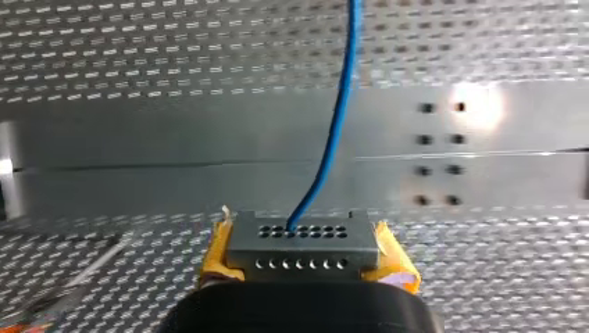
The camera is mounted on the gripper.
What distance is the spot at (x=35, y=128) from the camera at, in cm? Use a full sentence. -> The distance between the lens and the spot at (x=35, y=128) is 41.3 centimetres.
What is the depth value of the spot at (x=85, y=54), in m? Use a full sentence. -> Looking through the camera, the spot at (x=85, y=54) is about 0.397 metres away.
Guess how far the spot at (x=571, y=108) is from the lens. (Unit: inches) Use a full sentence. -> Along the camera's viewing axis, the spot at (x=571, y=108) is 15.4 inches out.
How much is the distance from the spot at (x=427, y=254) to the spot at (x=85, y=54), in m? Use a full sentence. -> The 3D distance between the spot at (x=427, y=254) and the spot at (x=85, y=54) comes to 0.386 metres.
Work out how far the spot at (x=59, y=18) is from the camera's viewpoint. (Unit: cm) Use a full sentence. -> Looking through the camera, the spot at (x=59, y=18) is about 39.1 centimetres away.
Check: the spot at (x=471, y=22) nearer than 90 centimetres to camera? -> Yes.
